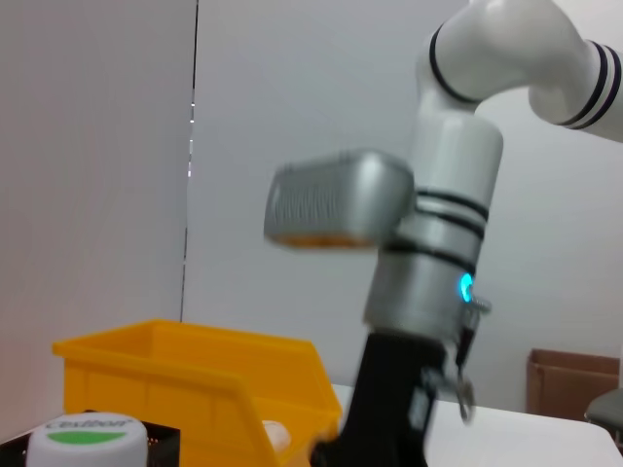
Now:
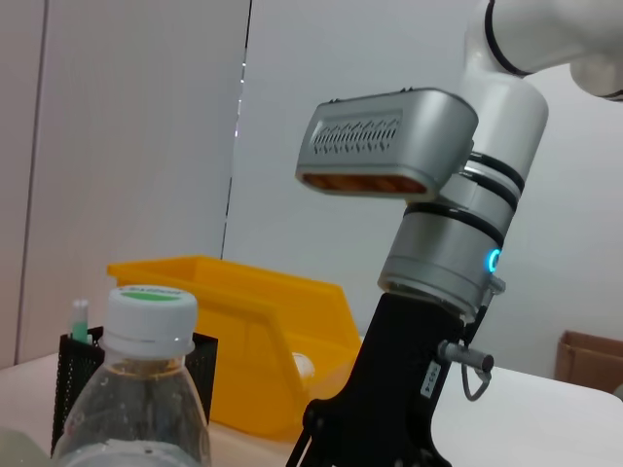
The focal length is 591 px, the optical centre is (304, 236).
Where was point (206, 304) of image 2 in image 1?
[166, 380]
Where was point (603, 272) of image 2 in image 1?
[563, 289]
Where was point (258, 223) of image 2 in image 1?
[218, 273]
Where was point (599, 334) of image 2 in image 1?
[565, 350]
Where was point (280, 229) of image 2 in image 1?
[242, 278]
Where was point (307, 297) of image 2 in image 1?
[276, 357]
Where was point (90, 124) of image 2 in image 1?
[27, 187]
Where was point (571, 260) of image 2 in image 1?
[532, 278]
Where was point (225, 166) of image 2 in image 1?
[179, 217]
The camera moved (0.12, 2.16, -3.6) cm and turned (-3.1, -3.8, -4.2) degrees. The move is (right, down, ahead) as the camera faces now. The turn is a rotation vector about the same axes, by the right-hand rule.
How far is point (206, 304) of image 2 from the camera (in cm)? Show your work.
In image 1: (166, 380)
Lens distortion: small
Without the rotation = (166, 380) rotated by (3.1, 3.8, 4.2) degrees = (199, 336)
Shift in y = 336 - 304 = 32 px
Pixels from centre = 336 - 236 = 100 px
Depth = (focal length * move down - pixels from centre * move ahead) / shift = (591 * 2.16 - 100 * (-3.6)) / 32 = (1276.56 - (-360)) / 32 = 1636.56 / 32 = 51.1 cm
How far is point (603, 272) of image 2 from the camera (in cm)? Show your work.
In image 1: (563, 289)
Lens distortion: small
Without the rotation = (563, 289) rotated by (3.1, 3.8, 4.2) degrees = (606, 279)
Shift in y = 279 - 272 = 7 px, too small to triangulate
Estimated depth: about 252.9 cm
